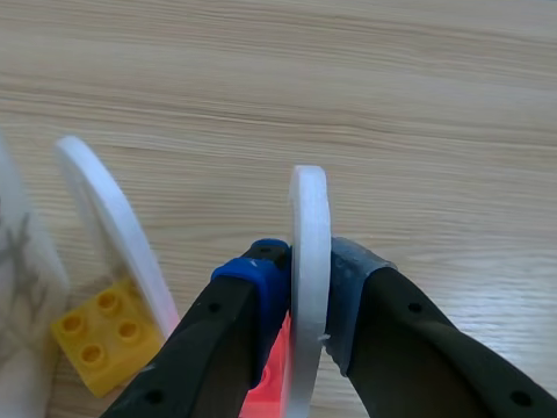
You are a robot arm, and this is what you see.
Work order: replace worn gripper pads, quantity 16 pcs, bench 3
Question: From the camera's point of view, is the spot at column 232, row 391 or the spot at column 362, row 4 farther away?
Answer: The spot at column 362, row 4.

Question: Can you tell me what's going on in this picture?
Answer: A dark two-fingered gripper pinches a thin white piece upright over a wood-grain surface, with studded bricks and another white piece nearby.

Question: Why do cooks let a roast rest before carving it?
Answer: Resting helps the meat hold on to its juices when it is cut.

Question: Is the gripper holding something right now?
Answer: Yes, it is holding a thin white object between its fingers.

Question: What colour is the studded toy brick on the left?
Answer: Yellow

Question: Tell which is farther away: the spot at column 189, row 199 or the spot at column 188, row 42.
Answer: The spot at column 188, row 42.

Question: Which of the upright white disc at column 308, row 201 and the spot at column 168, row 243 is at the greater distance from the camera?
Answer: The spot at column 168, row 243.

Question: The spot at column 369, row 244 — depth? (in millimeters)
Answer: 241 millimeters.

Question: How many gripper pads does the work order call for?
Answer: 16 pcs

